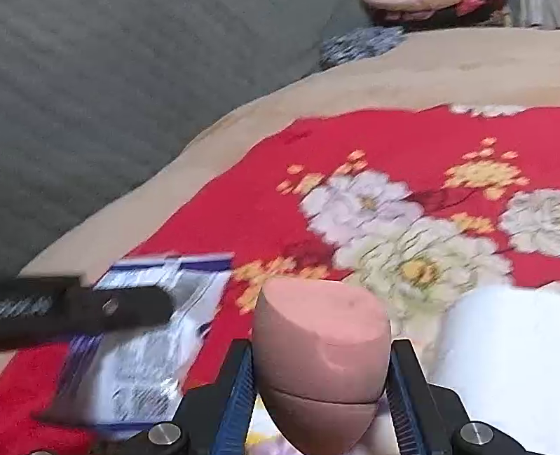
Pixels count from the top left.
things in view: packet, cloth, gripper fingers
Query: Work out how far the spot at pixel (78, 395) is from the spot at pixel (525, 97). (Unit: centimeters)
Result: 80.6
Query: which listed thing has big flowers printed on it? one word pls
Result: Cloth
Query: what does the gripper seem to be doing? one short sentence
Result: It seems to be picking up or placing a small sponge-like object.
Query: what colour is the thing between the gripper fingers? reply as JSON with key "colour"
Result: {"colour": "pink"}
